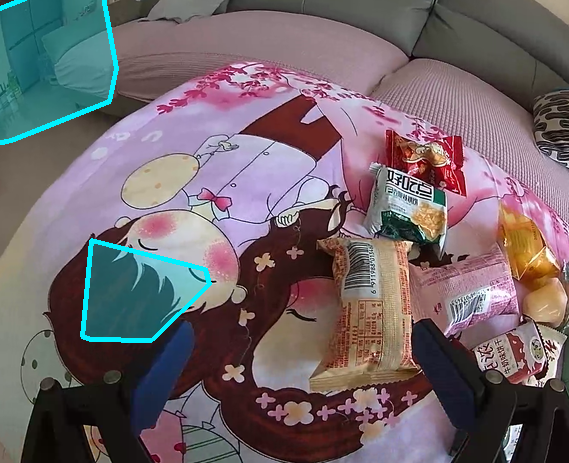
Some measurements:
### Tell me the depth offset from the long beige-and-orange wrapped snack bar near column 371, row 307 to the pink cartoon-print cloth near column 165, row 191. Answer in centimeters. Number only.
6.5

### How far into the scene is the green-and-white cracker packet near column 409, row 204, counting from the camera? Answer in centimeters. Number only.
18.4

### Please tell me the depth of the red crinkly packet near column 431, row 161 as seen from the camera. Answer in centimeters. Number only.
20.1

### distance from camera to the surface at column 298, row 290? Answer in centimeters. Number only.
16.8

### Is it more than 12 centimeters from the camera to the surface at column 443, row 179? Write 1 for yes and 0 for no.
1

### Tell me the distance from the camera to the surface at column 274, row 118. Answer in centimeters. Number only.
25.4

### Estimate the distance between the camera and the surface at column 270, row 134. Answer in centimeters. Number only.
23.5

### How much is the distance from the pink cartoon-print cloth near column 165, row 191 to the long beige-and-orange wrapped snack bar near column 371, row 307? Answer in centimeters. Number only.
16.7

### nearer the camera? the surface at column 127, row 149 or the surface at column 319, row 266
surface at column 319, row 266

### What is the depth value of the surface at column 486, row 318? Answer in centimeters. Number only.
14.0

